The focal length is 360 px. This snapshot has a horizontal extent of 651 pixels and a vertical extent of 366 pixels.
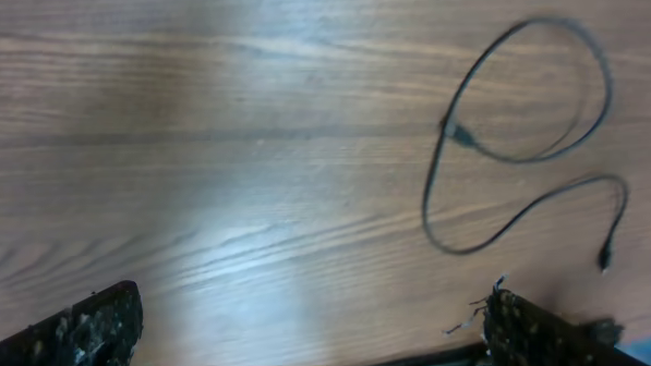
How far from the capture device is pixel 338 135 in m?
0.319

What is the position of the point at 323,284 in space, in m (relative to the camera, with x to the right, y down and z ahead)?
(-0.003, 0.107, 0.374)

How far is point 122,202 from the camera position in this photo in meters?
0.292

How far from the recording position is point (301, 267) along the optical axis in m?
0.359

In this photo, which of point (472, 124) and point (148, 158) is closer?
point (148, 158)

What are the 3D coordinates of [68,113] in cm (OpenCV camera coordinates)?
(-19.3, -5.2, 25.9)

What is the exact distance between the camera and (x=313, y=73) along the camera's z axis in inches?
11.58

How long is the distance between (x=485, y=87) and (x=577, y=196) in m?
0.196

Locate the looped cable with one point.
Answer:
(525,144)

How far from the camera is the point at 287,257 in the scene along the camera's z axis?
1.151 ft

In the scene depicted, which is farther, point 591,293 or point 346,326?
point 591,293

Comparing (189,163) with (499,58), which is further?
(499,58)

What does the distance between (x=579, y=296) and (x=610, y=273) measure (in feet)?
0.168

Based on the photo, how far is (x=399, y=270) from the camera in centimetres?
39.3

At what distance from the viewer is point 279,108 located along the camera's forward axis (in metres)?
0.297

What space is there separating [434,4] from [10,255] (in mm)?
410

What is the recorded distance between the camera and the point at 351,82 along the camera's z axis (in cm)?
30.5

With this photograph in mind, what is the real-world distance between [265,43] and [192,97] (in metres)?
0.072
